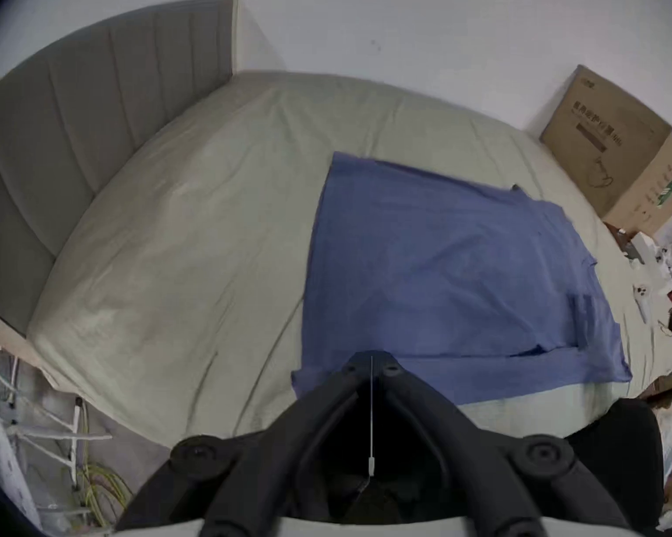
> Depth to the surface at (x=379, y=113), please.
624 mm
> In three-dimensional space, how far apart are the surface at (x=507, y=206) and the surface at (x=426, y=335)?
386 mm
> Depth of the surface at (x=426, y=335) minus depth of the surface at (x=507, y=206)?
-171 mm
